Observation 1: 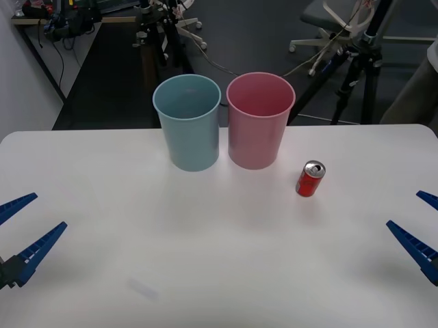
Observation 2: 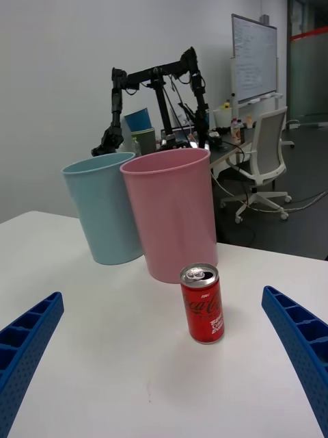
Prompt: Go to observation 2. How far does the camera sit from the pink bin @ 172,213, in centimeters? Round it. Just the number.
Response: 45

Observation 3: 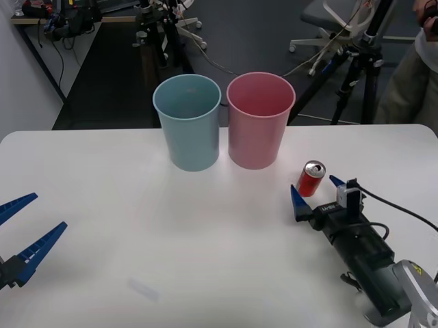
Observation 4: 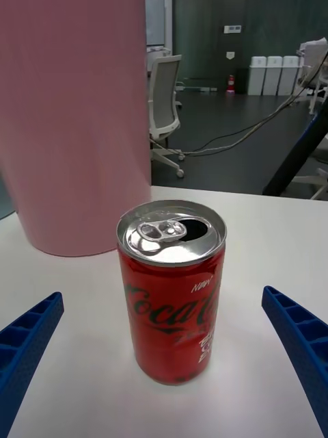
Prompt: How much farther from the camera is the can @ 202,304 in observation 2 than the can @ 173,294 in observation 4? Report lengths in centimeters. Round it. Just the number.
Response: 23

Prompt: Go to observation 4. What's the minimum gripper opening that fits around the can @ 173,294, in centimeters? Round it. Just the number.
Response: 5

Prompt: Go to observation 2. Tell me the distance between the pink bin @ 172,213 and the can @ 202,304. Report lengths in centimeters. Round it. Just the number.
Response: 16

